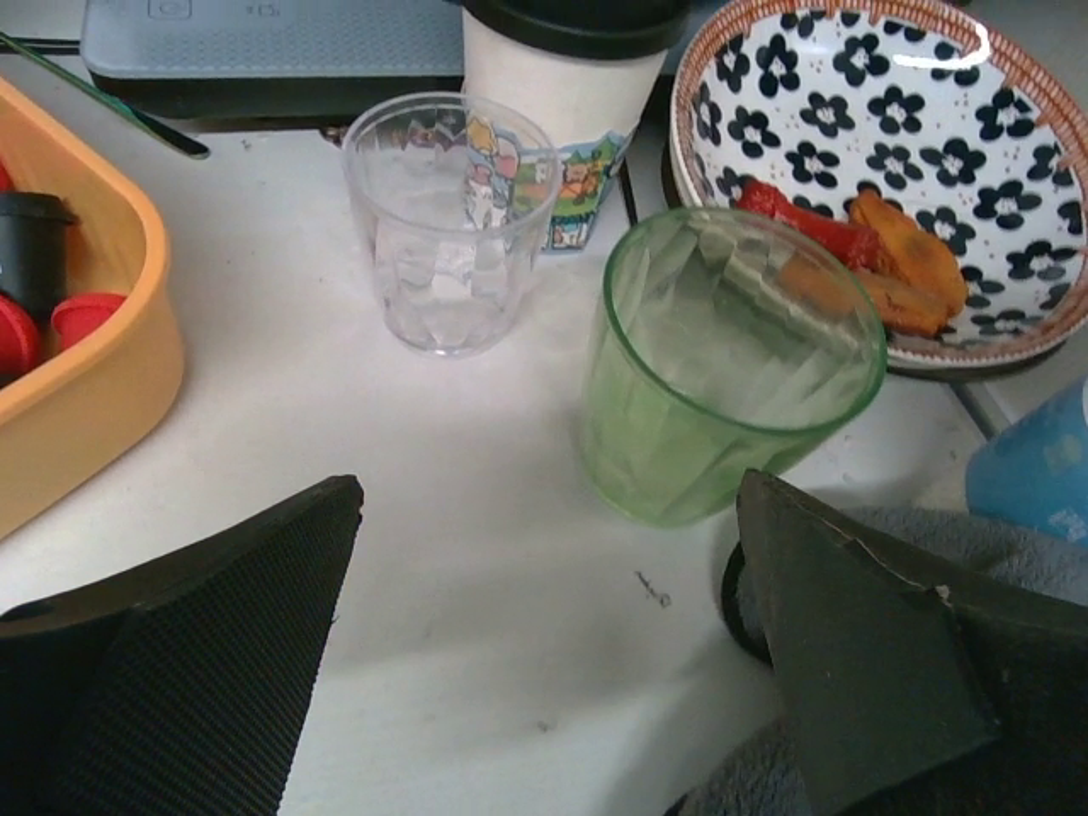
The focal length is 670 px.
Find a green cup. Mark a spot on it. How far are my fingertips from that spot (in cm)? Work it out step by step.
Where the fingertips would meet: pixel (523, 493), depth ≈ 14.9 cm
Green cup: pixel (738, 349), depth ≈ 24.3 cm
Ahead = object depth - fingertip depth = 24.3 - 14.9 = 9.4 cm
Right of the fingertips ≈ 7.5 cm
Down from the fingertips ≈ -4.1 cm
Distance = √(ahead² + right² + down²) = √(9.4² + 7.5² + (-4.1)²) = 12.7 cm
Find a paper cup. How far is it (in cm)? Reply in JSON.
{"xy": [580, 80], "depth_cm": 23.2}
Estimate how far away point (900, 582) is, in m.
0.084
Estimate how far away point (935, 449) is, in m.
0.284
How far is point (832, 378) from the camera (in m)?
0.204
